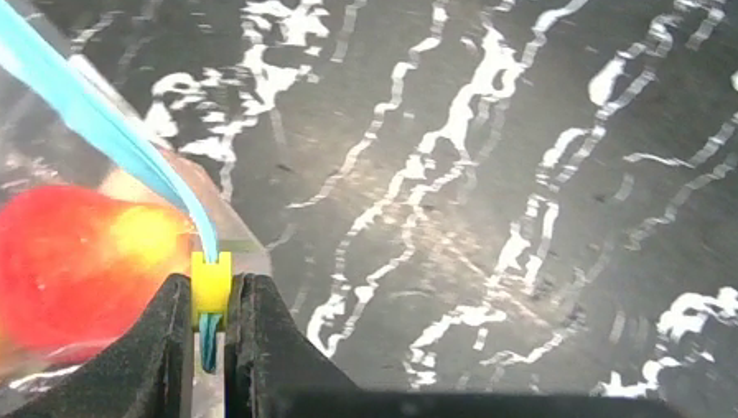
- In this picture, how far from the camera is the spot at pixel <730, 78>? In inches, please.
- 15.6 inches
- Distance of the spot at pixel <198, 74> from the lens? In inches, please.
- 14.7 inches
- What's the depth to the spot at pixel <695, 356>? In inches, please.
- 15.2 inches
- How far is the spot at pixel <139, 23> from me, looking through this camera? In inches, please.
- 14.7 inches
- Work out how far the spot at pixel <198, 74> is from the spot at pixel <695, 356>. In inches, please.
- 11.5 inches
